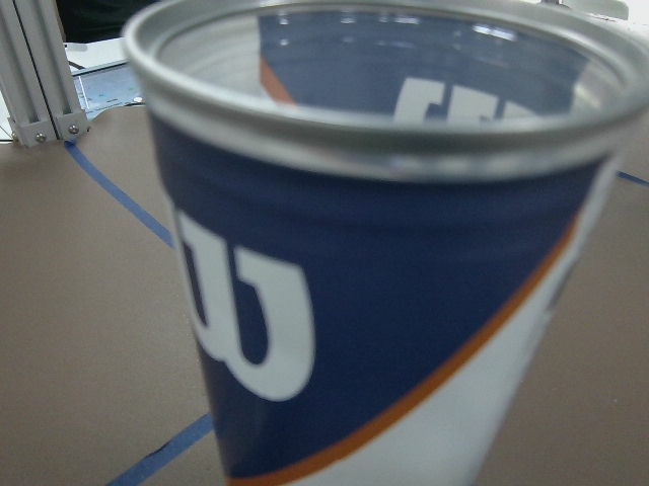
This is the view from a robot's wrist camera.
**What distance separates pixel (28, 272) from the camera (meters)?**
~0.334 m

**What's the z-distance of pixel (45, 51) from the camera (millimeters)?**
~440 mm

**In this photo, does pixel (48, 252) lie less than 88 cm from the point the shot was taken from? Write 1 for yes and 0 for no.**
1

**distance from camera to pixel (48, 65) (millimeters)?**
~448 mm

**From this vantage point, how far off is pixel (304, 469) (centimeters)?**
~13.8 cm

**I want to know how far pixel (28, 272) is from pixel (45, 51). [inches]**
~9.2 in

